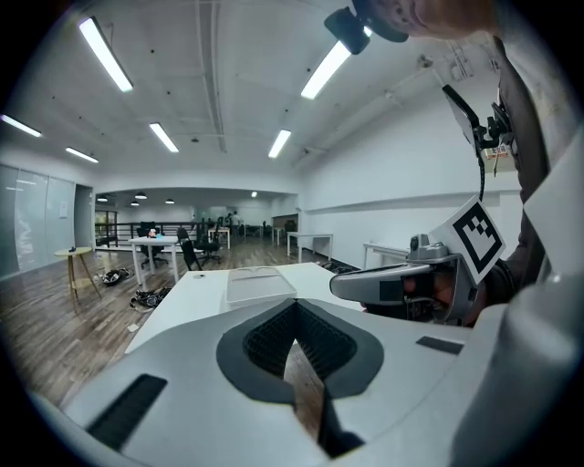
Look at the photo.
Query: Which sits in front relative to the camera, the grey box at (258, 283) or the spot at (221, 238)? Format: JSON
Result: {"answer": "grey box at (258, 283)"}
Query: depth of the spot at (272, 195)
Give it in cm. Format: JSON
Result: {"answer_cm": 582.6}
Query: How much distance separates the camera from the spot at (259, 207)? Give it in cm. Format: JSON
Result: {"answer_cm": 571.4}
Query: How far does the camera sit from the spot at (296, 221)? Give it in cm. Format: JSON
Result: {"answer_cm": 550.4}
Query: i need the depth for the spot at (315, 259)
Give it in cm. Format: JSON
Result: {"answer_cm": 370.7}
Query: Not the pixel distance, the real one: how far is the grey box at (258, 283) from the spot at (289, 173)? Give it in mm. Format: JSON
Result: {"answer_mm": 4845}
